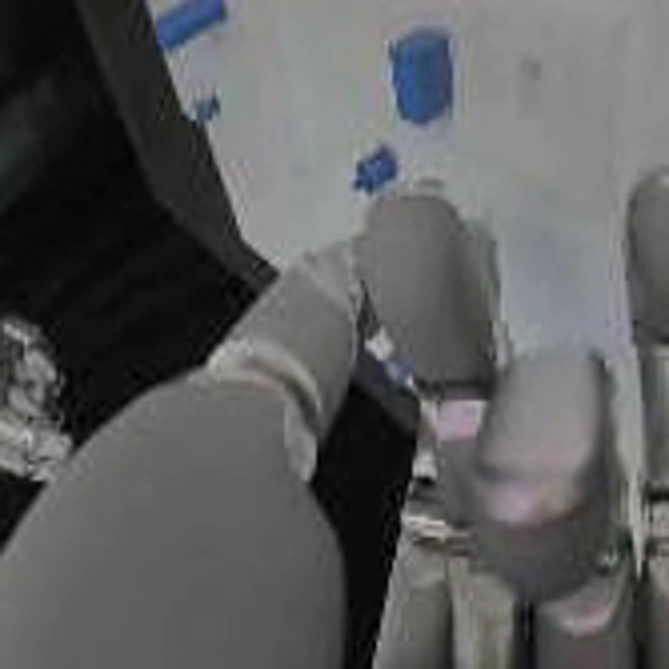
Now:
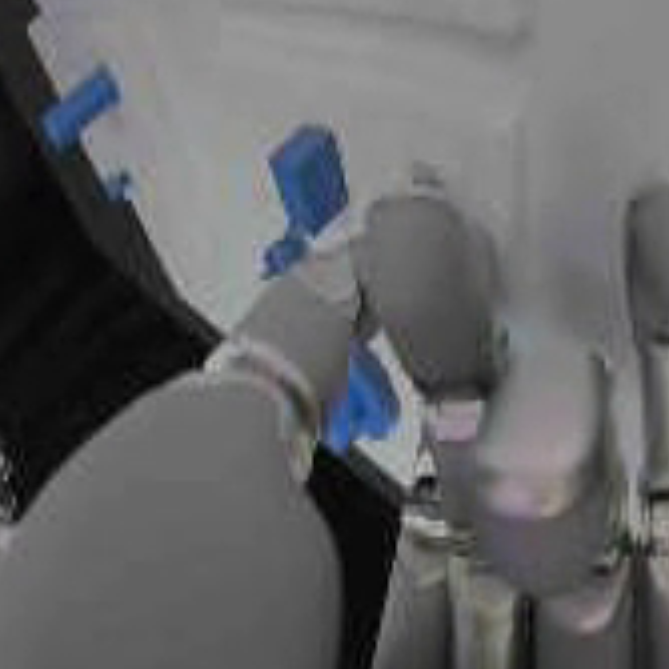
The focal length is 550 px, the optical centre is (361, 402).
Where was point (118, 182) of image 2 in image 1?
[203, 107]
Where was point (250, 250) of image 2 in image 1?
[335, 173]
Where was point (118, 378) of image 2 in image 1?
[158, 342]
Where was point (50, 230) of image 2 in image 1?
[102, 192]
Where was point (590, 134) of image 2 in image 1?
out of view
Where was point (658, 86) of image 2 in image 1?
out of view
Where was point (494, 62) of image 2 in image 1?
out of view
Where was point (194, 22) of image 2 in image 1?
out of view
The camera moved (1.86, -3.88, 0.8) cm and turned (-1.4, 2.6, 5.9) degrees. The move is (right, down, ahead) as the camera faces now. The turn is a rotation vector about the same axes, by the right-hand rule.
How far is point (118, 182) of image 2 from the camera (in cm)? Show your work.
Same point in image 1: (203, 107)
Lens distortion: too large to triangulate
Depth by eye ≈ 28.7 cm
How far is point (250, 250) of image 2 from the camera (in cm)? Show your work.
Same point in image 1: (335, 173)
Lens distortion: too large to triangulate
Depth by eye ≈ 26.3 cm
